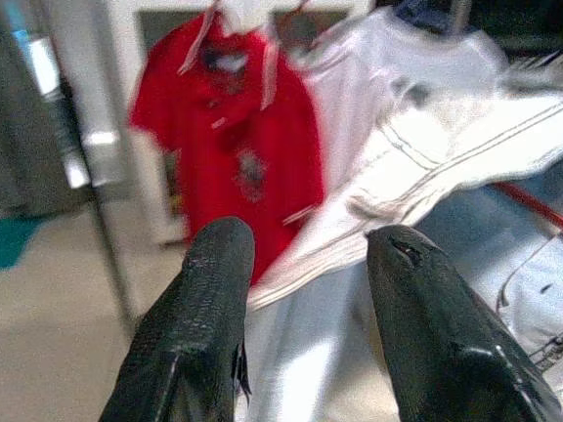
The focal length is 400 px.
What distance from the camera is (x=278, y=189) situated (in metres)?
0.74

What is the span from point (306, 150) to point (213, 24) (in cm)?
26.1

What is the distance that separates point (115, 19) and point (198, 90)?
1.493 ft

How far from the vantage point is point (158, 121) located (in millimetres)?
804

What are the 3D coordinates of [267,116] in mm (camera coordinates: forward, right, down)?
(677, -25, -161)

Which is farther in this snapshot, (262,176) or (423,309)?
(262,176)

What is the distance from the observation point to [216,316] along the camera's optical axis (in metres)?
0.06

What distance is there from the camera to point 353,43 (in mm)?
642

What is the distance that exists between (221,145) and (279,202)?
0.16 metres

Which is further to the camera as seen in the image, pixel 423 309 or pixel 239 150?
pixel 239 150

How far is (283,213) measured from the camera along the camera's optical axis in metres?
0.76

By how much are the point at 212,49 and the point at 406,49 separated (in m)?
0.35

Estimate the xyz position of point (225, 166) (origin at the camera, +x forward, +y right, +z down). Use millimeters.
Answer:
(777, -111, -87)

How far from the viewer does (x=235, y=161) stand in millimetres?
766

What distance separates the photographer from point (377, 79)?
0.63m

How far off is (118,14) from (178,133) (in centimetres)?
43.6

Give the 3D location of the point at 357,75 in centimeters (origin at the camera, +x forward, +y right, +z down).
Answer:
(64.5, 12.3, -22.0)

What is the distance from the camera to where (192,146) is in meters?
0.80

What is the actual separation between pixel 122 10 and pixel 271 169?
62.8 cm

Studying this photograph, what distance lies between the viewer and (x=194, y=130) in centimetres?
78.3
